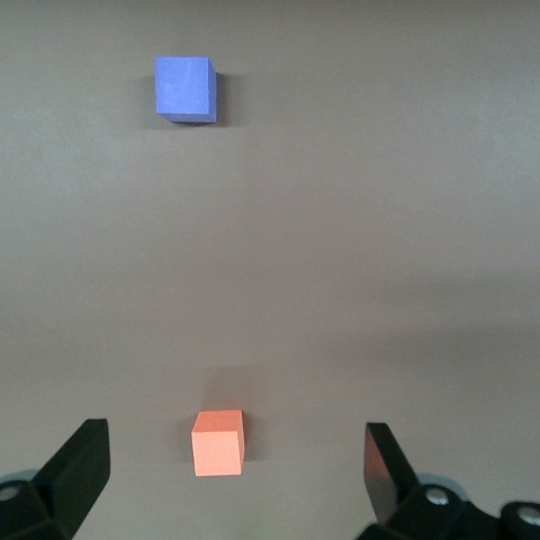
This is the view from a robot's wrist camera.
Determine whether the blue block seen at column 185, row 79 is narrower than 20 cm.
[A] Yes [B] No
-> A
